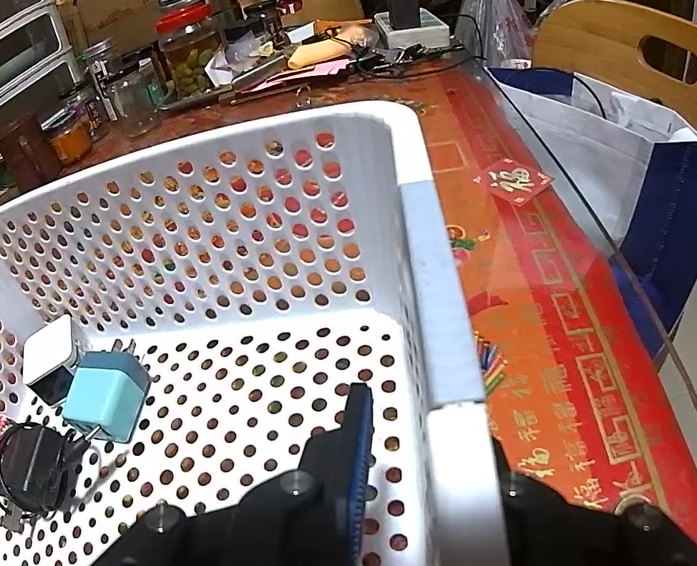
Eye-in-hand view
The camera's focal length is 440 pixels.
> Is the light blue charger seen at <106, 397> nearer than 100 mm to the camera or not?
nope
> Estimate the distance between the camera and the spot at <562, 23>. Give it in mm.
520 mm
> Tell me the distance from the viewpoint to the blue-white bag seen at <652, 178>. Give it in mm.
383 mm
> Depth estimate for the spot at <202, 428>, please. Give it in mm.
201 mm
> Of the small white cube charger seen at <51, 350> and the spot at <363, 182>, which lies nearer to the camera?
the spot at <363, 182>
